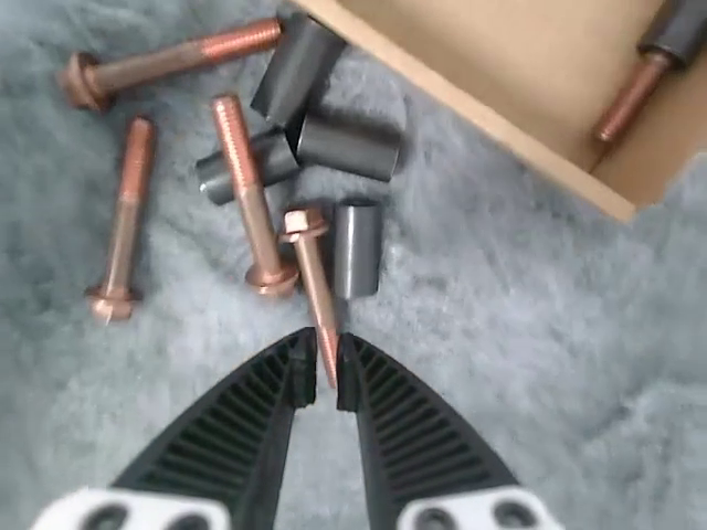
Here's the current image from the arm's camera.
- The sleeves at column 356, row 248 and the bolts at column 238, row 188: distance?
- 0.048 m
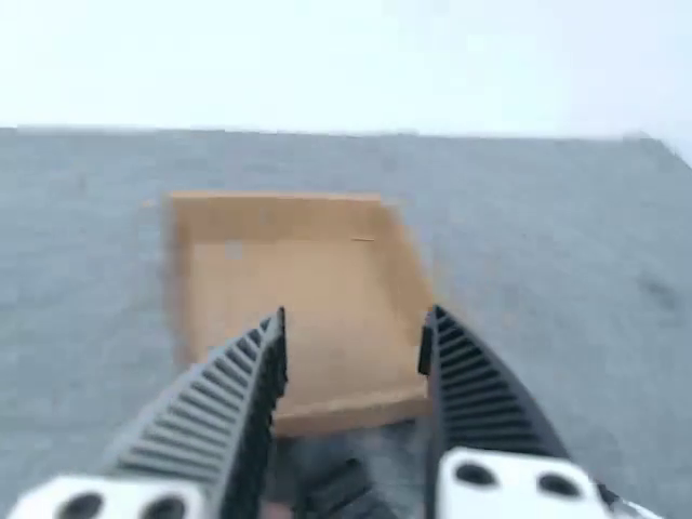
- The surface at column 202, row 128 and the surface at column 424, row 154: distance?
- 0.200 m
